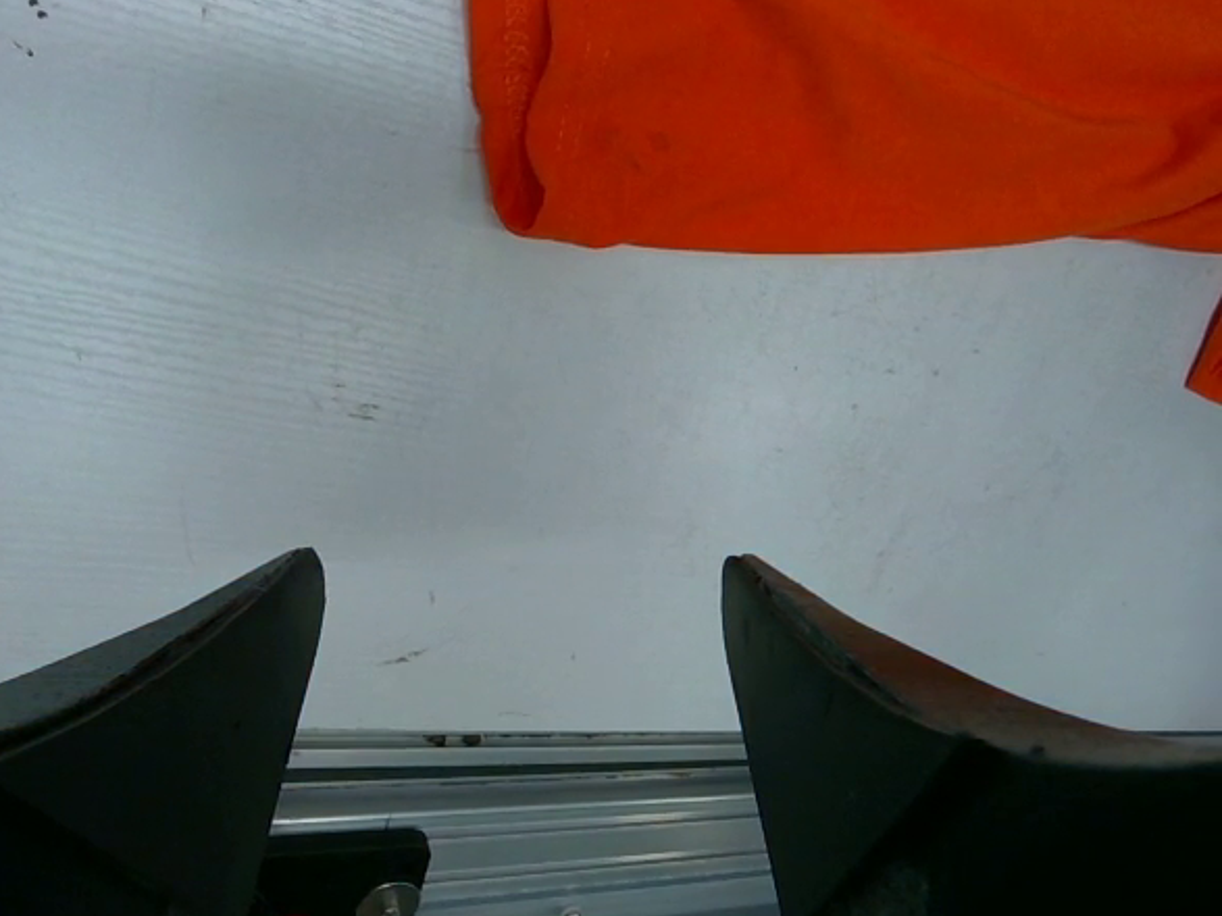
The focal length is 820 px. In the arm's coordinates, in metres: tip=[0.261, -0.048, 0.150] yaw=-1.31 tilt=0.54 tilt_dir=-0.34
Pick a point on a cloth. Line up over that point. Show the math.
Cloth: at (744, 109)
Going straight down, the gripper lands at: (409, 353)
Error right in the image ~ 0.111 m
Error up in the image ~ 0.072 m
Image right, in the arm's axes = (cos(yaw), sin(yaw)) = (cos(-1.31), sin(-1.31)) = (0.258, -0.966)
Image up, in the arm's axes = (-sin(yaw), cos(yaw)) = (0.966, 0.258)
Move = error right * image right + error up * image up = 0.111 * (0.258, -0.966) + 0.072 * (0.966, 0.258) = (0.098, -0.089) m
Target = tip + move = (0.261, -0.048) + (0.098, -0.089) = (0.359, -0.137) m
Distance to move = sqrt(0.098**2 + (-0.089)**2) = 0.132 m
Lined up to begin with (within 0.02 m)? 0.132 >= 0.02, so no
